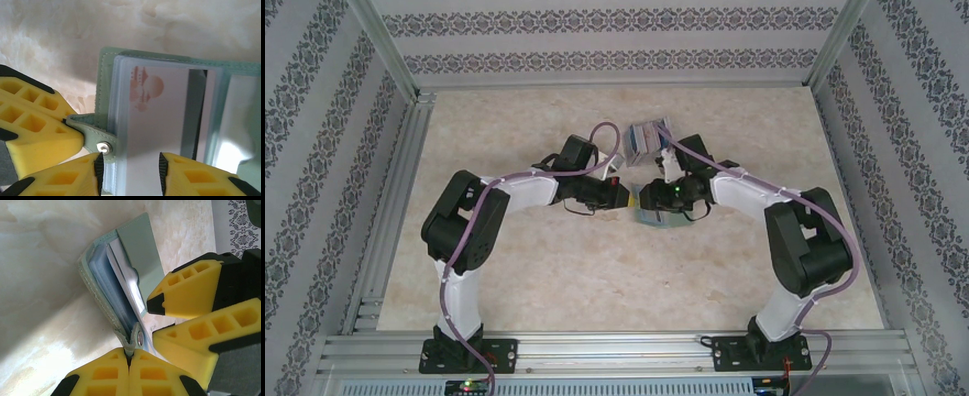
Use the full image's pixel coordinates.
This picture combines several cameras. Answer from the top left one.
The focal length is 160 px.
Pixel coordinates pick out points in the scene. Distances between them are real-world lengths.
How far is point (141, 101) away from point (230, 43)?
0.224 feet

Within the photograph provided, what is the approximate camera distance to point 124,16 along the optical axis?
0.461ft

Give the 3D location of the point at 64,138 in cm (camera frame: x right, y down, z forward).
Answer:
(-3.7, 2.2, 9.0)

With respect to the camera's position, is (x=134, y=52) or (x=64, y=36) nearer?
(x=134, y=52)

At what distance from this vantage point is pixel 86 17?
164mm

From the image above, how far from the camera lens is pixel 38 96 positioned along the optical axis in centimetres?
10.2

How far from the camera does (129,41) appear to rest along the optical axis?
0.461ft

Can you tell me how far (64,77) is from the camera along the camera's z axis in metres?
0.195

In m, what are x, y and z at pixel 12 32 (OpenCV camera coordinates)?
(-0.191, -0.108, 0.255)

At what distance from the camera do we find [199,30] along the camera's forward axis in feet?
0.360

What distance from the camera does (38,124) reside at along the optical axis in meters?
0.092

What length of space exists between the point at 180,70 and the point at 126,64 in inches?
1.21

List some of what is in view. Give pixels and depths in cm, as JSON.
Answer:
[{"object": "card", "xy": [163, 106], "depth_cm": 9.5}]

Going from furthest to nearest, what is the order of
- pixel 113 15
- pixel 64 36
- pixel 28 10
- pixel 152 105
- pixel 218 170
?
pixel 28 10, pixel 64 36, pixel 113 15, pixel 152 105, pixel 218 170

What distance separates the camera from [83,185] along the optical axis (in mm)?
60

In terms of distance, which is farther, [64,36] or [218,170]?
[64,36]

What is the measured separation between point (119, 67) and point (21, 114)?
0.060m

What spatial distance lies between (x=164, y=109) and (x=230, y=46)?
5.9 cm
